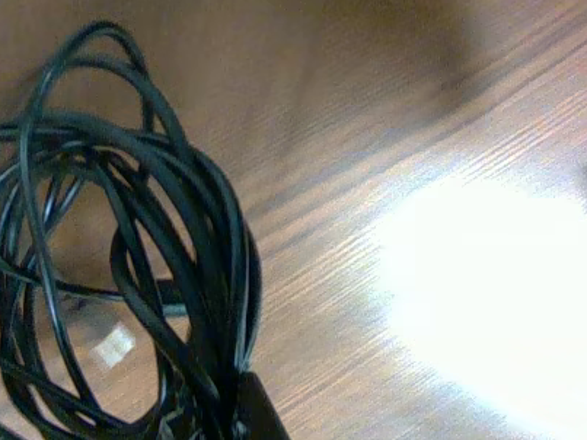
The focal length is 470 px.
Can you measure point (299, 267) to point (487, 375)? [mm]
Around 131 millimeters, point to point.
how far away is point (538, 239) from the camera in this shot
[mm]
Point (538, 239) sits about 290 millimeters away.
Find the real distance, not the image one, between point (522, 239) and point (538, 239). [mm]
Around 11 millimeters.
